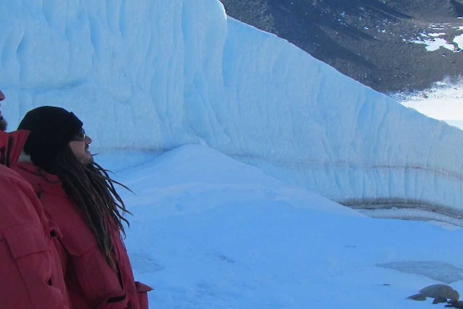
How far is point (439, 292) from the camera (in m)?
3.801
